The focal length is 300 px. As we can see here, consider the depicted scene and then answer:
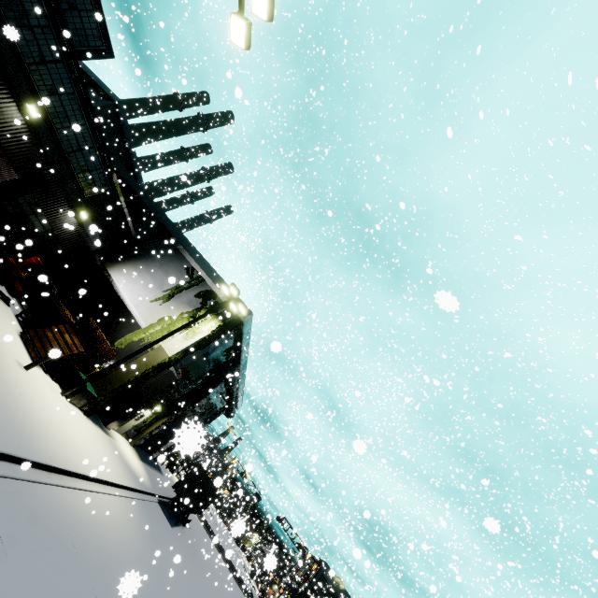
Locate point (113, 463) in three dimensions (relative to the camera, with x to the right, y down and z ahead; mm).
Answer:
(-9581, 8519, 15445)

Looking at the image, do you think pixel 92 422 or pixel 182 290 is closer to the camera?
pixel 92 422

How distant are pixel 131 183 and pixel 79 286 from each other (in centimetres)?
949

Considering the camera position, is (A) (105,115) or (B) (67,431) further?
(A) (105,115)

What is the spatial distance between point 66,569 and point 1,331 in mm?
9830

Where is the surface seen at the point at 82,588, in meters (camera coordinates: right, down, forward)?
(-5.23, 6.99, 7.23)

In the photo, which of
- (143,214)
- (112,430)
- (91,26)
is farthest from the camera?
(143,214)

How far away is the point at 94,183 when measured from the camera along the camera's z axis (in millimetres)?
17719

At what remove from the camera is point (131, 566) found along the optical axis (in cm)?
1066

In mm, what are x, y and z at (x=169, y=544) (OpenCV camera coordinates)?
(-7689, 14573, 17766)

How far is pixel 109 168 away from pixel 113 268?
703 centimetres

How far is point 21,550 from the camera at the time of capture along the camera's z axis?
604 centimetres

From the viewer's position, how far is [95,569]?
8289mm

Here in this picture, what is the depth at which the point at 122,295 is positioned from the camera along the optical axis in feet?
73.0

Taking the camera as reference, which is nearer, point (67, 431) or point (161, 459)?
point (161, 459)

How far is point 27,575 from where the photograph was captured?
5.81 metres

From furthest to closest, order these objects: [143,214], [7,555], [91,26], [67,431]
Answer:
[143,214] → [91,26] → [67,431] → [7,555]

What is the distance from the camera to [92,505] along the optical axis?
35.2ft

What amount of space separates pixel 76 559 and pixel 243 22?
14.8 metres

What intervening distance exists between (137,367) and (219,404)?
61.5 feet

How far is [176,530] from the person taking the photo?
72.5 ft

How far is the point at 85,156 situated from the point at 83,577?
18.4 m

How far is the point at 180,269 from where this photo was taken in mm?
22422
